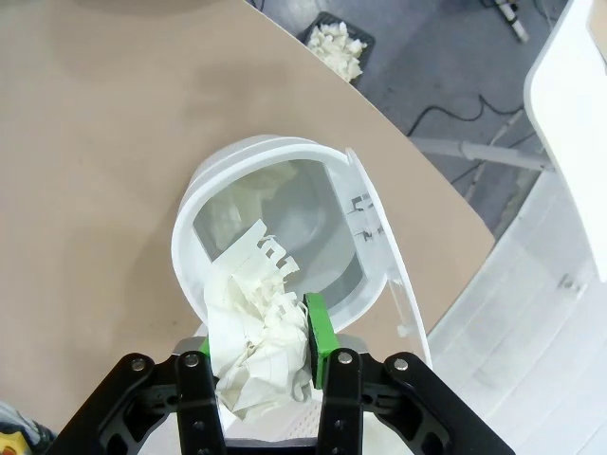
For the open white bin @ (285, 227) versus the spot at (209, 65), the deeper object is the open white bin @ (285, 227).
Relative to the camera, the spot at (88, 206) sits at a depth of 11 in.
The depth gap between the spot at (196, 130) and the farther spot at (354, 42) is 30 in.
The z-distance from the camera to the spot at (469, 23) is 47 in.
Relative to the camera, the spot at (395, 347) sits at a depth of 17 in.
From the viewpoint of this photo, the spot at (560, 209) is 52 in away.
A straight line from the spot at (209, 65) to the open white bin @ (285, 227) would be 7 in long.
